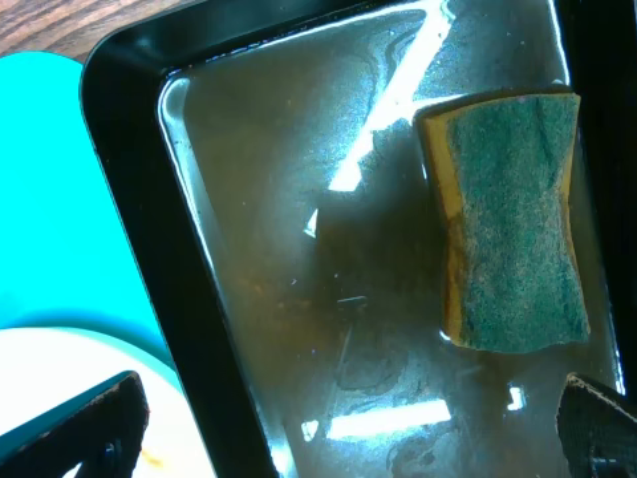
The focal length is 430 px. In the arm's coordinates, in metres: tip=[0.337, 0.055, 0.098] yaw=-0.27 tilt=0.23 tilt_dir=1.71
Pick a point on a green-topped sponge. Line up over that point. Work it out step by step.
Green-topped sponge: at (500, 141)
Going straight down, the gripper lands at: (373, 266)
Error right in the image ≈ 0.046 m
Error up in the image ≈ 0.056 m
Image right, in the arm's axes = (cos(yaw), sin(yaw)) = (cos(-0.27), sin(-0.27)) = (0.964, -0.267)
Image up, in the arm's axes = (-sin(yaw), cos(yaw)) = (0.267, 0.964)
Move = error right * image right + error up * image up = 0.046 * (0.964, -0.267) + 0.056 * (0.267, 0.964) = (0.059, 0.042) m
New position = tip + move = (0.337, 0.055) + (0.059, 0.042) = (0.396, 0.097) m
Length of the move = sqrt(0.059^2 + 0.042^2) = 0.072 m
Already lined up (within 0.02 m)? 0.072 >= 0.02, so no
